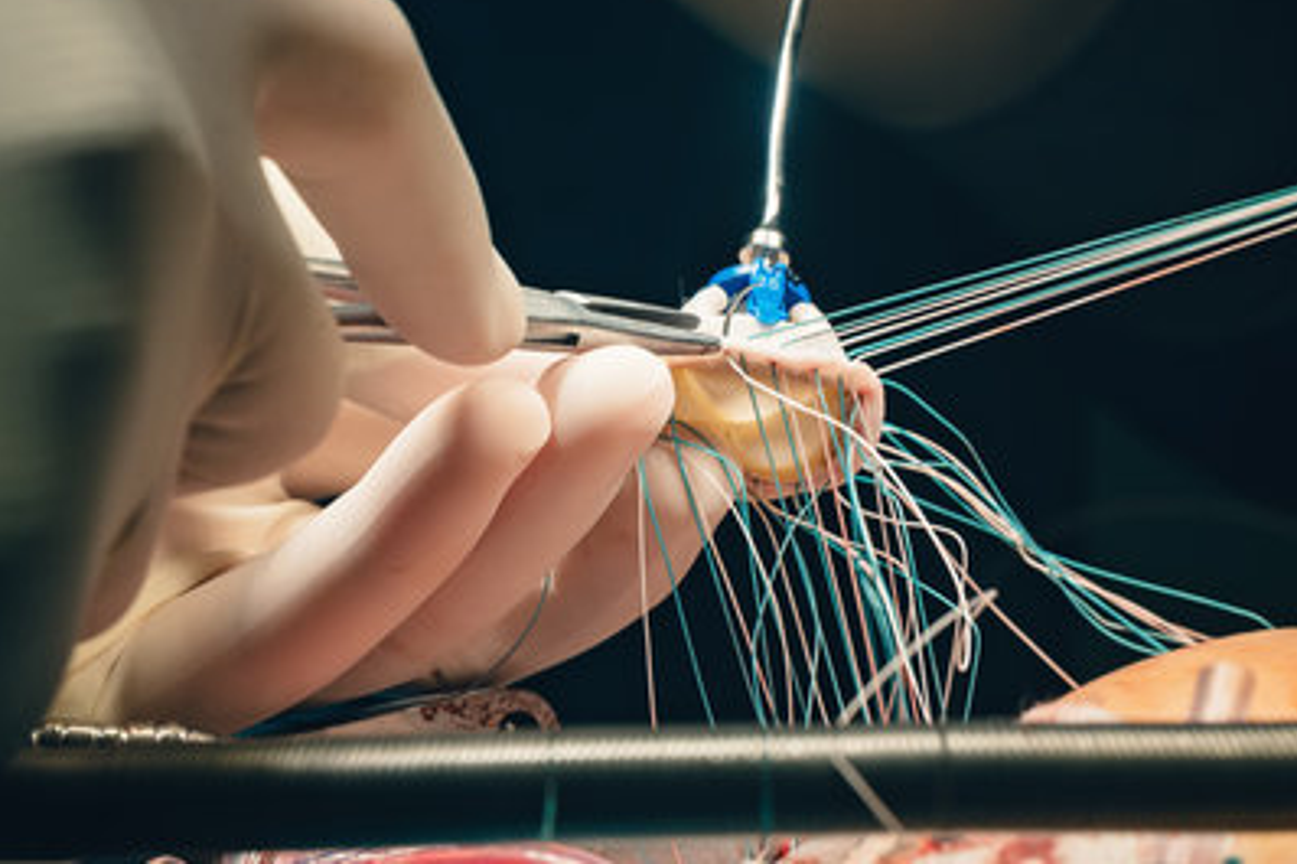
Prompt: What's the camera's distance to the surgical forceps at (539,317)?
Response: Along the camera's viewing axis, the surgical forceps at (539,317) is 19.8 cm out.

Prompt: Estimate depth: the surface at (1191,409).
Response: Seen from the camera, the surface at (1191,409) lies at a depth of 29.4 cm.

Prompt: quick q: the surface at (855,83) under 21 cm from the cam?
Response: nope

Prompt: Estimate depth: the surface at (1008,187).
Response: The surface at (1008,187) sits 29.5 cm from the camera.

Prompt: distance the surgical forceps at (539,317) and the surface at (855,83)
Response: Measured point to point, the surgical forceps at (539,317) and the surface at (855,83) are 11.6 cm apart.

